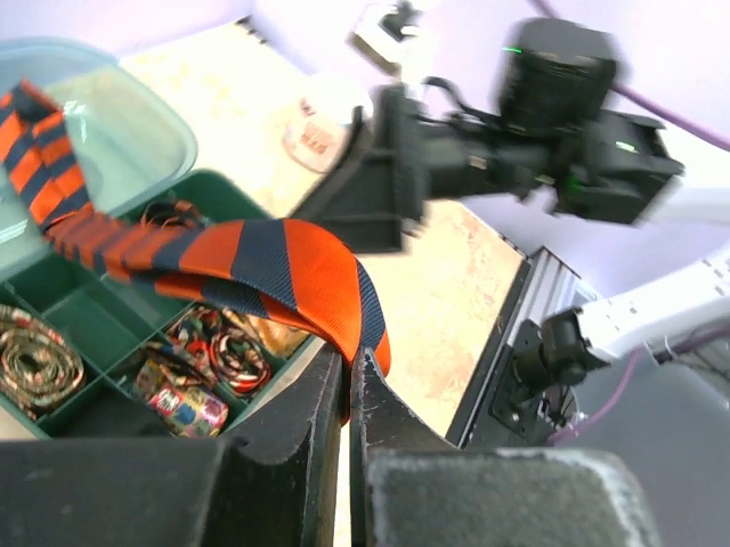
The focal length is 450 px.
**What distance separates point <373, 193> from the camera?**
11.0 inches

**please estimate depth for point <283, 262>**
5.6 inches

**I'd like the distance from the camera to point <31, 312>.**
15.3 inches

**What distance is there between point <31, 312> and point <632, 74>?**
30.9 inches

